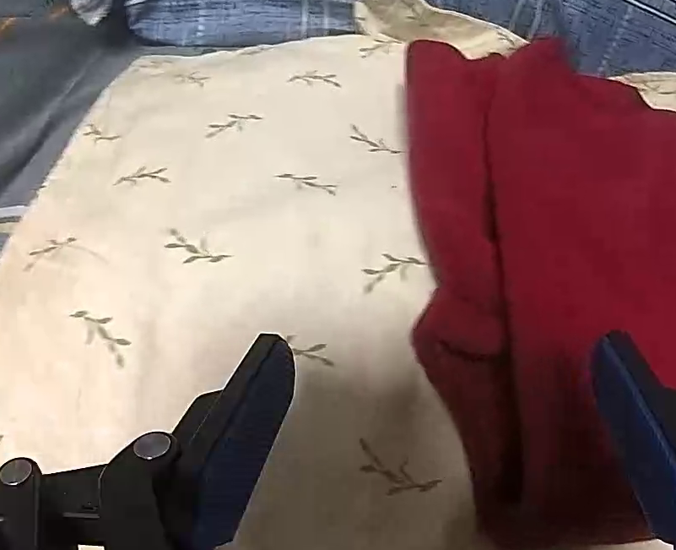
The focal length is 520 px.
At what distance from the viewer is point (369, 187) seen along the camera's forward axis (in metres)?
0.214

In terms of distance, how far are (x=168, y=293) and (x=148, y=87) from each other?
0.466 ft

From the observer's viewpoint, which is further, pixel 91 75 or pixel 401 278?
pixel 91 75

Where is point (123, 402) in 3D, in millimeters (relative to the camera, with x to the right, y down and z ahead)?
(-67, 40, 149)

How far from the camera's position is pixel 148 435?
86 mm

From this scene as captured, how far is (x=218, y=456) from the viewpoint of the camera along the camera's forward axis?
85 millimetres

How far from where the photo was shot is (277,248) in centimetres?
18.7

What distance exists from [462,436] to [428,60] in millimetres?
159

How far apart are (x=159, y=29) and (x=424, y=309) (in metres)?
0.265

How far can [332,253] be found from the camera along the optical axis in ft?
0.621

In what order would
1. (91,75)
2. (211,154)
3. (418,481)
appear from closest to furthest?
1. (418,481)
2. (211,154)
3. (91,75)

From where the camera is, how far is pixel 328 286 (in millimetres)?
181

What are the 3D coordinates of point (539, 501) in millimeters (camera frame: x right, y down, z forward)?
(51, 63, 124)

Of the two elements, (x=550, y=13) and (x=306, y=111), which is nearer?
(x=306, y=111)

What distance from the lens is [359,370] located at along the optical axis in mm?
164

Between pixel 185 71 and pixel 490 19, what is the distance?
0.636 ft

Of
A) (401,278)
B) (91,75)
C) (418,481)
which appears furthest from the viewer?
(91,75)

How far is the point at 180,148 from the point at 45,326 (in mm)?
99

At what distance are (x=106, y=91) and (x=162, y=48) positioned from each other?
0.067m

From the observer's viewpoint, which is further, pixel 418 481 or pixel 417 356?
pixel 417 356

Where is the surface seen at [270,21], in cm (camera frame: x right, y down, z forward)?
(-5.0, -16.4, 31.3)

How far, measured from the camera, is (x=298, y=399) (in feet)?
0.509

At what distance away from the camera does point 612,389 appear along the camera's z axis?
9.8 cm
